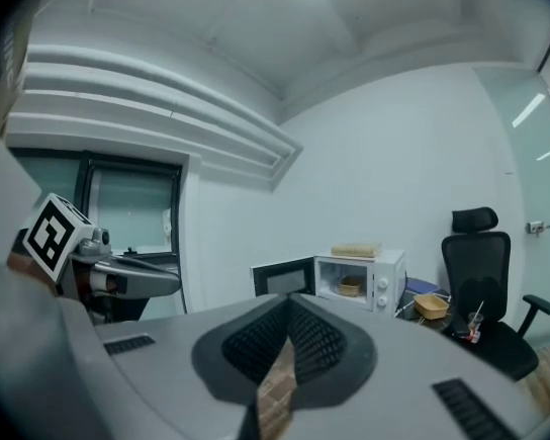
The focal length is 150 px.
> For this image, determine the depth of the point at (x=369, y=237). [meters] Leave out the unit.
1.076
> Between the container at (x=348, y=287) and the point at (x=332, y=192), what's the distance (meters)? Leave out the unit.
0.886
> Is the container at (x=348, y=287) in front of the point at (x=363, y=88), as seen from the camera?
Yes
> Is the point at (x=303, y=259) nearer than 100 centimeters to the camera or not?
Yes
